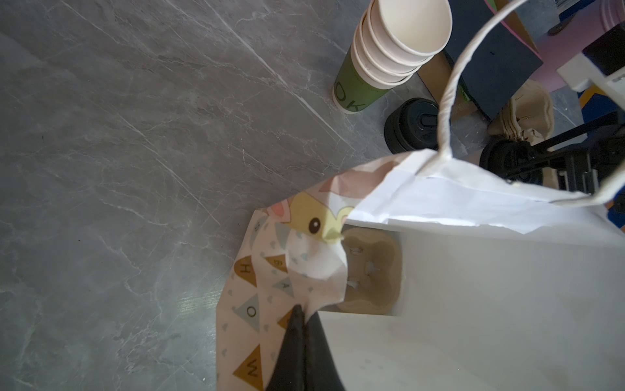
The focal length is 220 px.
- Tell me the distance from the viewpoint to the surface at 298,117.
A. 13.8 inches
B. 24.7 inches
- A. 13.8 inches
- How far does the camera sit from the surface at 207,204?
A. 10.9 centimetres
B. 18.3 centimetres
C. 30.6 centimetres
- C. 30.6 centimetres
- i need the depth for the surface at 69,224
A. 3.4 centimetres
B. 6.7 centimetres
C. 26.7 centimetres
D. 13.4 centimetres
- C. 26.7 centimetres
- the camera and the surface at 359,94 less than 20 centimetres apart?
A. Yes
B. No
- B. No
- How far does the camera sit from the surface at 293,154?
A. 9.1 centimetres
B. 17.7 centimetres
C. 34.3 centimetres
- C. 34.3 centimetres
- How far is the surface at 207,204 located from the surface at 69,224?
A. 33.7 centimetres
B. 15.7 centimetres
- B. 15.7 centimetres
